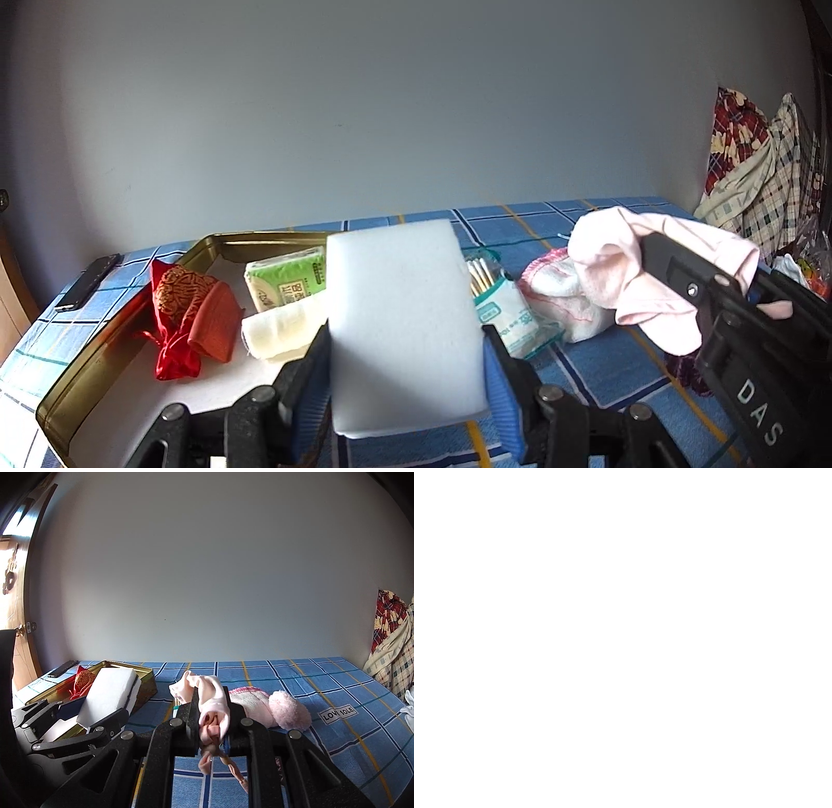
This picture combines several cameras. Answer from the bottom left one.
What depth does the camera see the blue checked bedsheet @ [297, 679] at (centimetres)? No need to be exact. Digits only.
34
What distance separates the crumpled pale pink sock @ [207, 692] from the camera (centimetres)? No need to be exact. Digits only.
10
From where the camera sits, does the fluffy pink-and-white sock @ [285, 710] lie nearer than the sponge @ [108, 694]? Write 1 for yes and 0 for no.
0
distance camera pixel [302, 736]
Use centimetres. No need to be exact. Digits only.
6
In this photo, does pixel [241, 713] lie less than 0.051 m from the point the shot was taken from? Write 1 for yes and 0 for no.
0
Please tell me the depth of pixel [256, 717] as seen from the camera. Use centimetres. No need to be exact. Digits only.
20
